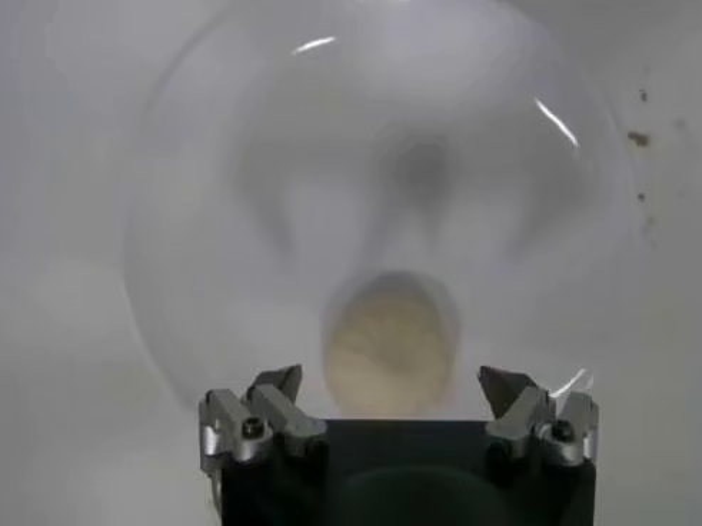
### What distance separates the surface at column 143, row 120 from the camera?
It's about 28.9 centimetres away.

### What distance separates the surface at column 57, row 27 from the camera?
It's about 28.7 centimetres away.

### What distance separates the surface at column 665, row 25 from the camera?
It's about 29.3 centimetres away.

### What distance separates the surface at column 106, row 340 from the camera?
It's about 29.3 centimetres away.

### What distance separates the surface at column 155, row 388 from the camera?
It's about 29.4 centimetres away.

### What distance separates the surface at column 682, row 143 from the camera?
It's about 29.5 centimetres away.

